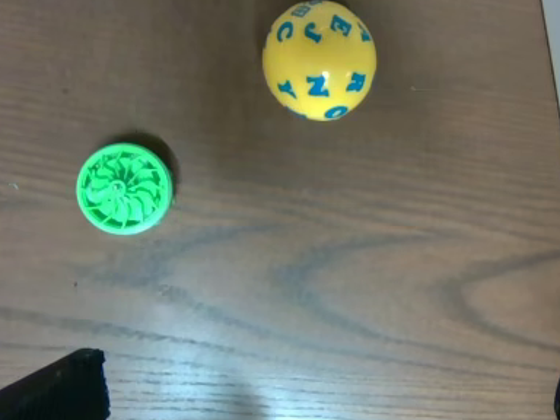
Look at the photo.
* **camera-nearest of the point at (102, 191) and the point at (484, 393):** point at (102, 191)
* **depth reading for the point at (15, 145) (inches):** 11.6
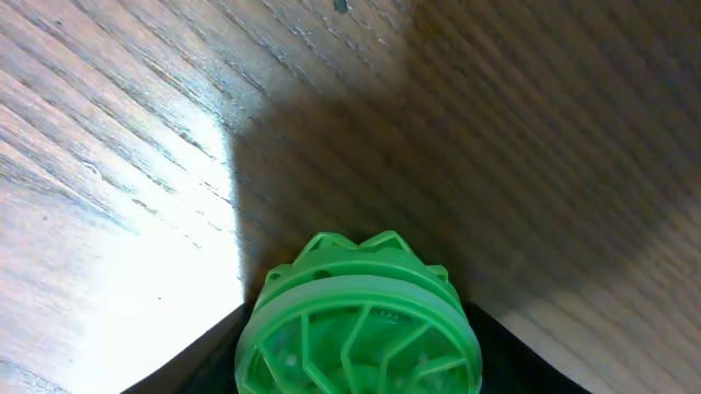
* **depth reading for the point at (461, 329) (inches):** 2.8
